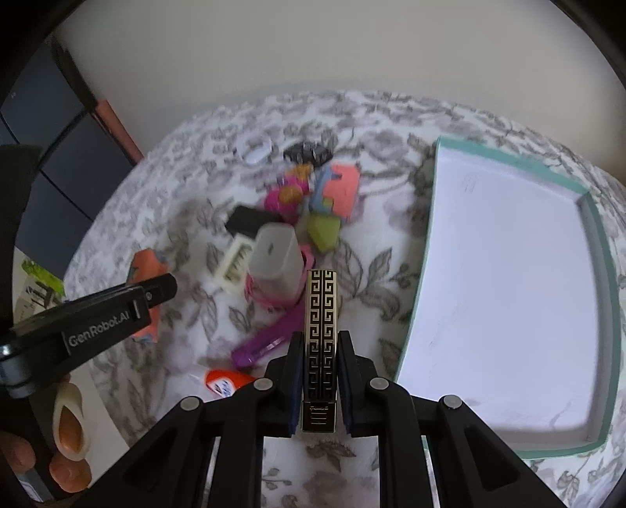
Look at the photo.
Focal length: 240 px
(1) What's the camera depth reading for pixel column 507, row 228? Give it in centimetres. Leave out the unit.
Solution: 17.8
(2) What's the camera depth reading for pixel column 372, row 115? Give it in centimetres. Leave out the unit.
Solution: 31.5
(3) What's the camera depth reading for pixel column 378, row 212? Give it in centimetres. Leave out the unit.
Solution: 22.4
